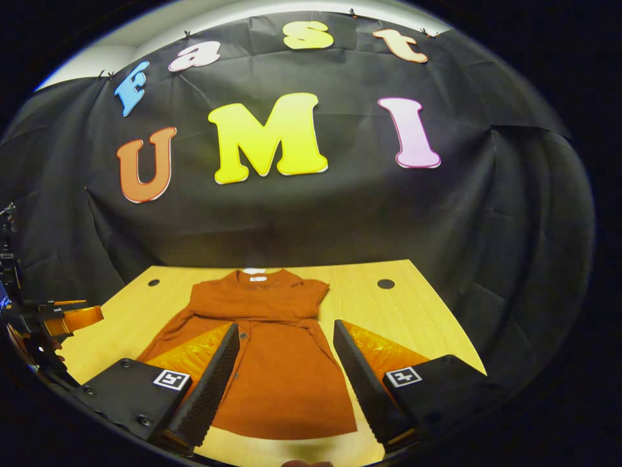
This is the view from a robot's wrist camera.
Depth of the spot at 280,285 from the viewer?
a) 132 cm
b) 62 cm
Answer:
b
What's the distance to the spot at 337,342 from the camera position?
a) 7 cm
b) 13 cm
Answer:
b
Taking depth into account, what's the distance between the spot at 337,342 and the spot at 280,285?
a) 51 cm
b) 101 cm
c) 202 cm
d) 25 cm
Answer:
a
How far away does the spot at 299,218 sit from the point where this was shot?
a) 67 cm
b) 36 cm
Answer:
a
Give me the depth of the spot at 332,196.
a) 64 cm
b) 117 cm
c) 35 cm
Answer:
a
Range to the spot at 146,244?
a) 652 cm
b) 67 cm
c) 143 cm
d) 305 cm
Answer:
b
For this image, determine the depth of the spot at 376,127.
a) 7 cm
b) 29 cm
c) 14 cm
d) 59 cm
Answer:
d
